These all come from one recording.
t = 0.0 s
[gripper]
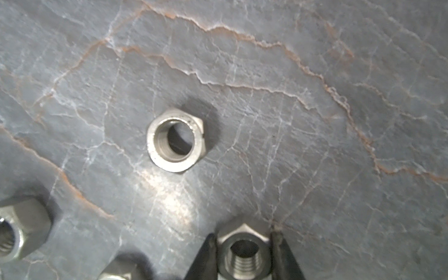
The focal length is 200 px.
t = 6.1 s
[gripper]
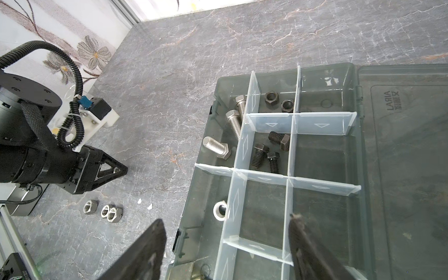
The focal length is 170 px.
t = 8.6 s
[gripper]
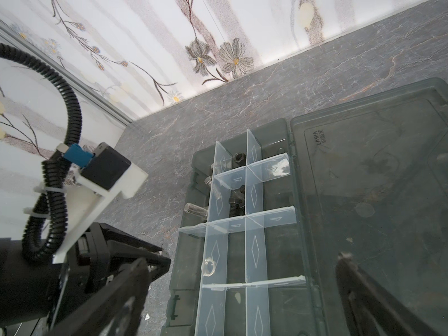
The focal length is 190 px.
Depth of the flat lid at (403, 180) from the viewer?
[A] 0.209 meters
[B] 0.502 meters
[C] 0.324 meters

[A]

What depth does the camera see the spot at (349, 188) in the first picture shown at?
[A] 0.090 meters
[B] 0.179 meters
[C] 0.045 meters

[A]

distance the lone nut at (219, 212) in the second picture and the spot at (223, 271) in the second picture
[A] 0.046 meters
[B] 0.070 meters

[B]

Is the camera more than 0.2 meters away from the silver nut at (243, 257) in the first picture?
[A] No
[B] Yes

[A]

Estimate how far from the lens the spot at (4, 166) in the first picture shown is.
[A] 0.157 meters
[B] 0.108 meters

[B]

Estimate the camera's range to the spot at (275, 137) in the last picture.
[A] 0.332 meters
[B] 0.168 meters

[A]

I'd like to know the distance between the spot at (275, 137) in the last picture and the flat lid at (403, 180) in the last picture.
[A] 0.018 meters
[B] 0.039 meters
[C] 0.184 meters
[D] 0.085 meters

[C]

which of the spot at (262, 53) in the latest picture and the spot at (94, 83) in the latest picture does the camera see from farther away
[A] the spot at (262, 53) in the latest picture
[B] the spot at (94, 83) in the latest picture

[B]

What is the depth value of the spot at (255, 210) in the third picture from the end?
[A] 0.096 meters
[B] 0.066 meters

[A]

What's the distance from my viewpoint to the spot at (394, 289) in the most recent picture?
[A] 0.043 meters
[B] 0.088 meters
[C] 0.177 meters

[C]

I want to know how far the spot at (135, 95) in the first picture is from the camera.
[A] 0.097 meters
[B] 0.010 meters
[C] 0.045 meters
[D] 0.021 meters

[A]

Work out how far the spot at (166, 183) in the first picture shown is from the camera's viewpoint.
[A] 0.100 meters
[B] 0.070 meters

[A]

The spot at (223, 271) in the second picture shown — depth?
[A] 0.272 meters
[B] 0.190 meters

[B]

